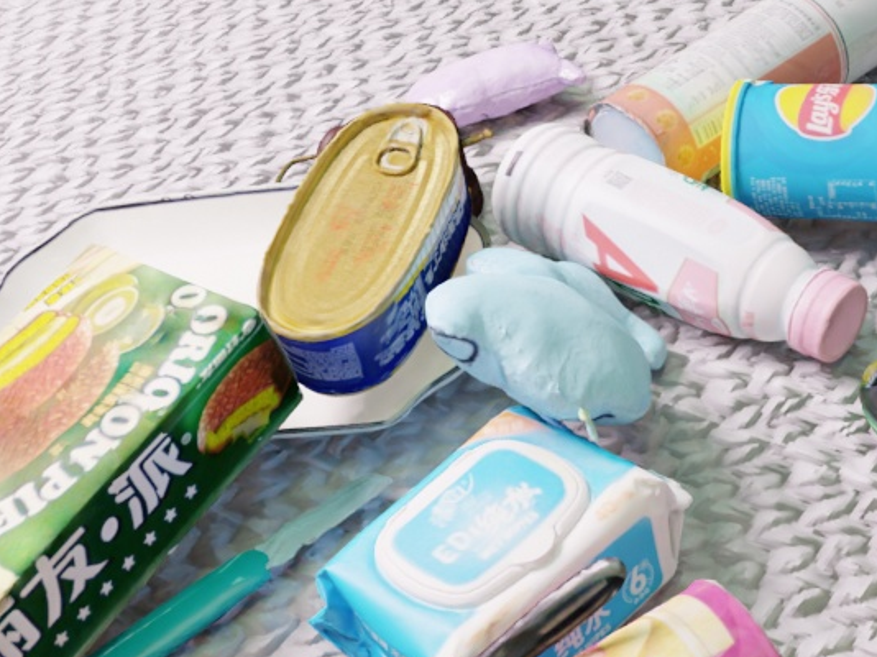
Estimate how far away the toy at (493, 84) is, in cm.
90.8
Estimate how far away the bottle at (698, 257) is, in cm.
73.8
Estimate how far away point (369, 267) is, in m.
0.688
